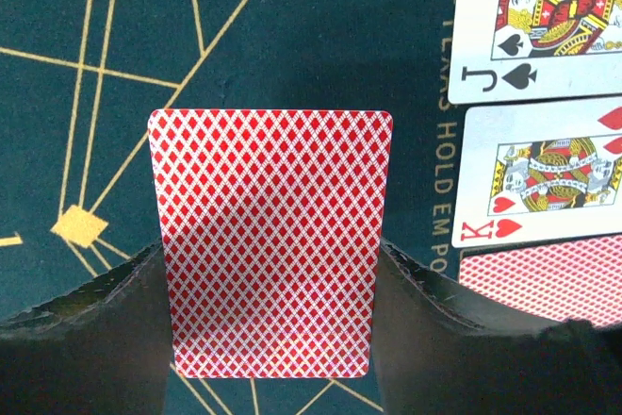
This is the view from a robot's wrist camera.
Does the playing card seen at (270,176) have a width larger than 0.1 m? Return a boolean.
false
Camera-to-playing card seen at (270,176) range? Use m. Use a full sentence.
The distance between the lens and the playing card seen at (270,176) is 0.11 m.
